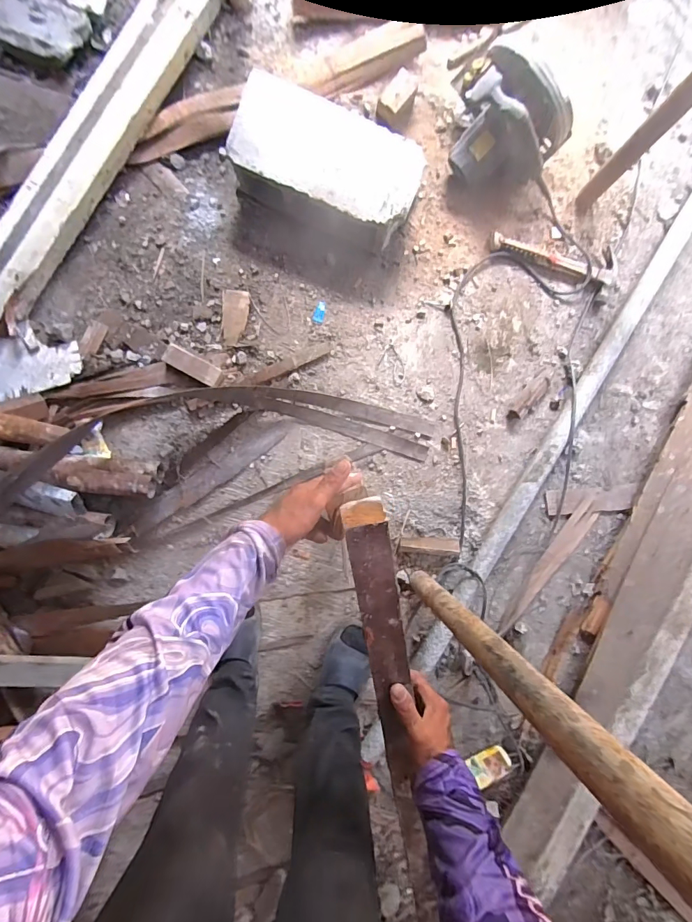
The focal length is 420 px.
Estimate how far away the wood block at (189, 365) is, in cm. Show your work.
Opposite edges: (164, 350), (222, 382)
Actual size ≈ 14.8 cm
Size in the image = √((222 − 164)² + (382 − 350)²) = 66 px
Depth = focal length × actual size / size in the image = 420 × 14.8 / 66 = 94.2 cm
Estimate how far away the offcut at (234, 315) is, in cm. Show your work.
Opposite edges: (235, 290), (232, 348)
Actual size ≈ 13.6 cm
Size in the image = √((235 − 232)² + (348 − 290)²) = 58 px
Depth = focal length × actual size / size in the image = 420 × 13.6 / 58 = 98.5 cm
